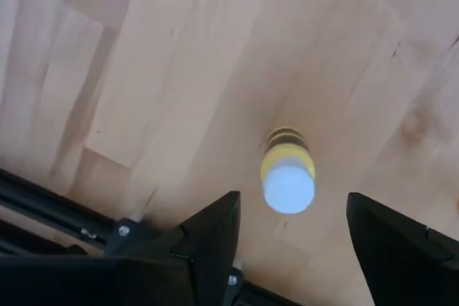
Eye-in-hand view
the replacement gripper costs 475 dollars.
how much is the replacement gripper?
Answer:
the replacement gripper costs 475 dollars.
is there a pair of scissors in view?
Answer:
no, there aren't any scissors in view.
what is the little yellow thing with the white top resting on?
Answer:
the wooden surface
How far left/right must the TCP travel to sit in line with the black frame rail at (44, 212)? I need it in inches. Roughly is fine.
Answer:
Left by 8 inches.
Would moving the gripper 3 inches in its pointing direction leave it still before the white cap at (289, 173)?
Answer:
No.
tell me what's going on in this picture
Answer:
the camera is looking down at a light wooden surface, with two black gripper fingers coming in from the bottom. a small yellow item with a pale top sits near the middle, just ahead of the gap between the fingers. a black rail runs across the lower left, and a bit of something orange shows at the right edge.
How far vertically does the black frame rail at (44, 212) sit from the gripper's forward line, in the gripper's own frame? I need it in inches. Roughly is fine.
Answer:
Down by 3 inches.
How much more forward travel do the fingers need to be level with the black frame rail at (44, 212)? I need it in inches. Roughly is fine.
Answer:
5 inches.
